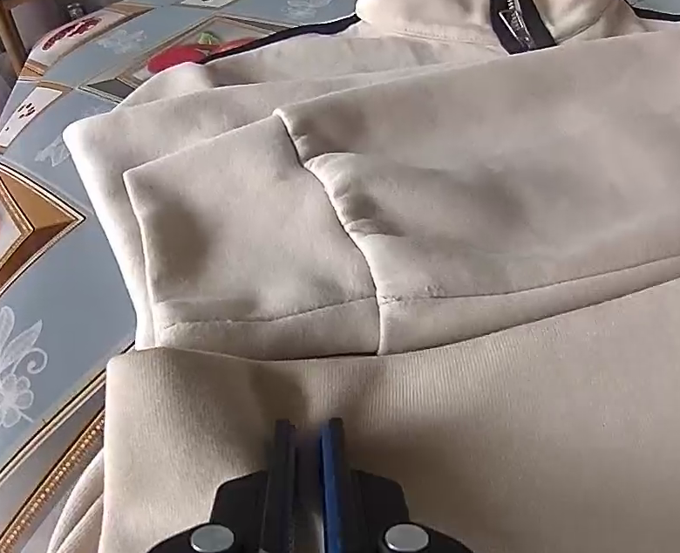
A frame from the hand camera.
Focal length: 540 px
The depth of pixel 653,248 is 16.2 centimeters.
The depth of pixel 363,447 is 13.0 centimeters.
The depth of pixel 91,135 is 23.9 centimeters.
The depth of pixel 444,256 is 16.4 centimeters.
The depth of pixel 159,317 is 14.6 centimeters.
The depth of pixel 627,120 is 23.3 centimeters.
